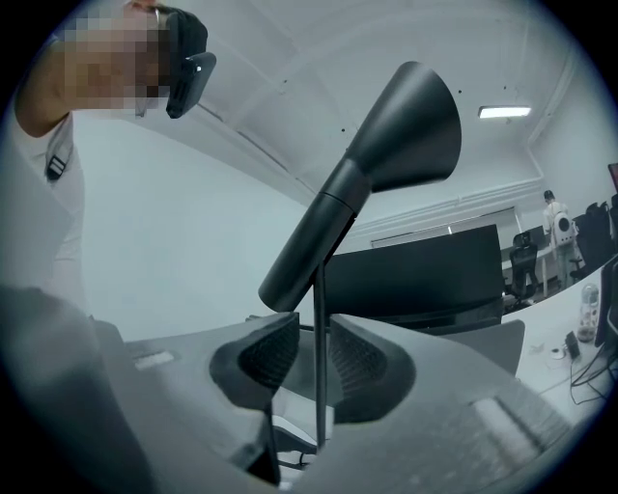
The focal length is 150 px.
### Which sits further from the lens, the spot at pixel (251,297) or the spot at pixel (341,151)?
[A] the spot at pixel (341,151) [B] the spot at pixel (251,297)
[A]

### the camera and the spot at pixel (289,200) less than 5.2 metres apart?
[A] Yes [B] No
[A]

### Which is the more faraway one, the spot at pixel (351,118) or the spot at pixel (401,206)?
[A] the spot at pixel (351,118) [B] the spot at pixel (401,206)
[B]

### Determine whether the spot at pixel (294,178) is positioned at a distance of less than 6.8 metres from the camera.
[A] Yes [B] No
[A]

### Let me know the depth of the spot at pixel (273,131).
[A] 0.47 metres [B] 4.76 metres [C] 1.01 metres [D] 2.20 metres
[D]

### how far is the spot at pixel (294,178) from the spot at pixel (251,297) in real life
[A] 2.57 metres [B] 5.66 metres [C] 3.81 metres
[A]

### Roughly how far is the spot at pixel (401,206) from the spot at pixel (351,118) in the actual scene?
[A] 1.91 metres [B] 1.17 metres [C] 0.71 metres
[A]

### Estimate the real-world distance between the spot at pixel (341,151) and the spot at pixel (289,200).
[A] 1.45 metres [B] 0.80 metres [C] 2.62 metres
[A]

